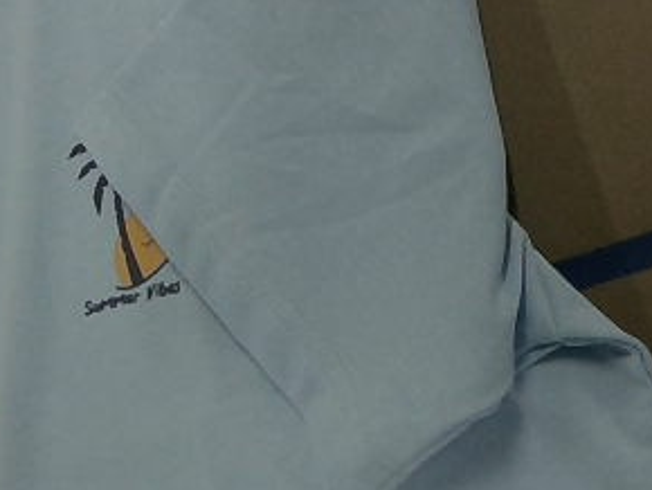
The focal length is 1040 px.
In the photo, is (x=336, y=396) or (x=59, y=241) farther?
(x=59, y=241)

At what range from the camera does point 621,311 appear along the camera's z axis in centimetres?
29.4

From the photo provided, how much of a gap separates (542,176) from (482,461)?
8.5 cm

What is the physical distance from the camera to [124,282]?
1.196 ft

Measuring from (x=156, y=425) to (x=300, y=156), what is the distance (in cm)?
10.2

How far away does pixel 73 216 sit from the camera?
1.239 ft

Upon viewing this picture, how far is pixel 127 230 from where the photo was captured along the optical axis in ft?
1.206

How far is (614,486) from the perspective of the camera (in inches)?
11.28

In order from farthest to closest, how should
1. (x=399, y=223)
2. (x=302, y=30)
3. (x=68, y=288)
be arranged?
(x=68, y=288) > (x=302, y=30) > (x=399, y=223)

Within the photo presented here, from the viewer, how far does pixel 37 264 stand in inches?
15.01

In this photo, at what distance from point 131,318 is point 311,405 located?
77mm

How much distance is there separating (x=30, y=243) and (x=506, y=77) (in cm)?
18.4

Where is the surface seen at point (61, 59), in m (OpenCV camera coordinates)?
(-0.099, -0.070, 0.389)

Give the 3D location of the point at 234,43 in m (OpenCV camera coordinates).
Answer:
(-0.031, -0.069, 0.356)

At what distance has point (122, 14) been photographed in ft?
1.246

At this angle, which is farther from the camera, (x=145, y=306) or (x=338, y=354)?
(x=145, y=306)

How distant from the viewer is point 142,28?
1.231 ft

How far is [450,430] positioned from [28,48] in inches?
8.74

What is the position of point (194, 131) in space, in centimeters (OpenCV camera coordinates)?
(-4.5, -3.9, 35.8)

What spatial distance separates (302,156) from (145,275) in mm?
71

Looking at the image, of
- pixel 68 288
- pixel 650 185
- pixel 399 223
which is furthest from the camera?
pixel 68 288

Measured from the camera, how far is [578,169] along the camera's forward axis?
0.997 ft

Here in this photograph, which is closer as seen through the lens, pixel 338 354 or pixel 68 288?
pixel 338 354
